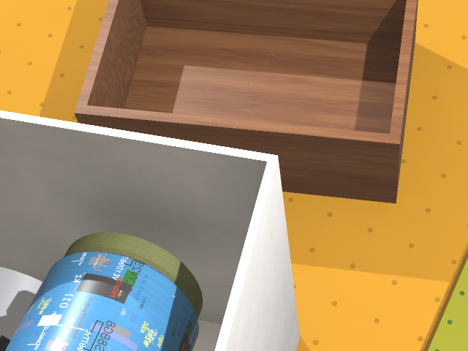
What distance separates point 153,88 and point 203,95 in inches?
1.53

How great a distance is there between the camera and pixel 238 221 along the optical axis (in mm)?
557

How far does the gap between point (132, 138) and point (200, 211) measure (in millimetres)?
68

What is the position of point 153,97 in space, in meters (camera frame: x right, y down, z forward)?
(-0.060, -0.058, 0.791)

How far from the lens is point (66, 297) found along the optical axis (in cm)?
52.1

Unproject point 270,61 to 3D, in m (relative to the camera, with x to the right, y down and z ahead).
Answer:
(0.028, -0.087, 0.798)

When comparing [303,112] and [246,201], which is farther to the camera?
[303,112]

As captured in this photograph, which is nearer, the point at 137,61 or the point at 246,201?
the point at 246,201

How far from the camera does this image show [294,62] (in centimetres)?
79.5

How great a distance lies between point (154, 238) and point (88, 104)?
0.144 metres

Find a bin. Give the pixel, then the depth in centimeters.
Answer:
(264, 82), 78.8 centimeters

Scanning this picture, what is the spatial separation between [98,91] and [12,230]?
12.8 centimetres

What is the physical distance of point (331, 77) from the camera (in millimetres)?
784

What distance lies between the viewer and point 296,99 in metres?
0.777

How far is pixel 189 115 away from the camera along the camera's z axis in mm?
690

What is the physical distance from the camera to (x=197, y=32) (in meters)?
0.819

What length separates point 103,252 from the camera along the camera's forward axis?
1.776 feet

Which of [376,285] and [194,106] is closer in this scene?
[376,285]
